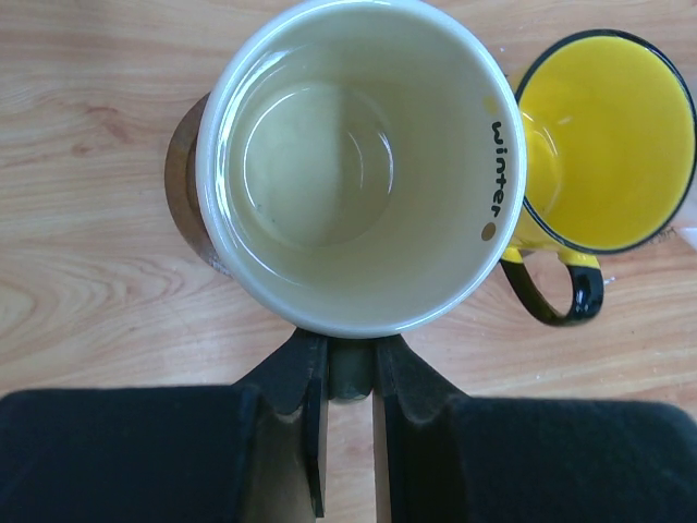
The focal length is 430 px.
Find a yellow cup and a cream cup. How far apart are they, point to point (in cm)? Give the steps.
Yellow cup: at (610, 142), depth ≈ 20.5 cm
Cream cup: at (358, 163), depth ≈ 14.8 cm
Difference across the image ≈ 12.6 cm
Depth difference = 20.5 - 14.8 = 5.7 cm
Straight-line distance = √(difference across the image² + depth difference²) = √(12.6² + 5.7²) = 13.8 cm
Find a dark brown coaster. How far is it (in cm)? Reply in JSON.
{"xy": [181, 181], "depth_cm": 21.2}
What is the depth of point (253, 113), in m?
0.13
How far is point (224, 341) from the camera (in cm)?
23.1
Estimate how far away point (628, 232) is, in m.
0.18
